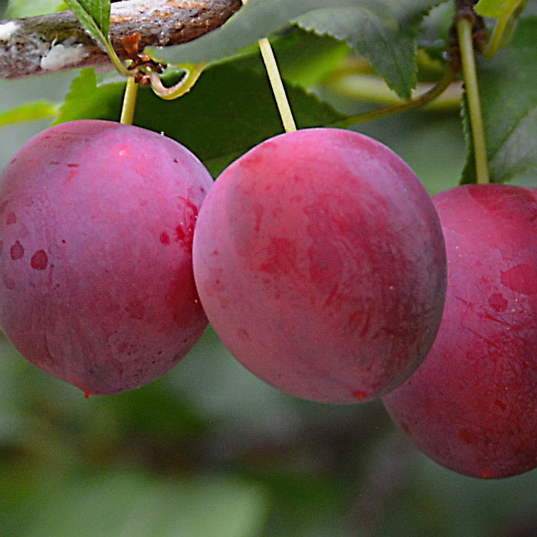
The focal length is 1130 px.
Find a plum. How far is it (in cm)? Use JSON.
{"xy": [515, 334], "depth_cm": 14.0}
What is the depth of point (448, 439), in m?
0.145
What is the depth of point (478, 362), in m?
0.141
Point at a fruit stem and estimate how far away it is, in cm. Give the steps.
Pixel: (472, 99)
Edge pixels: (462, 18), (483, 183)
Apparent size = sqrt((483 - 462)**2 + (183 - 18)**2) = 166 px
Actual size ~ 2.4 cm
Distance = focal length * actual size / apparent size = 1130 * 2.4 / 166 = 16.3 cm
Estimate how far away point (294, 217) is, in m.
0.125
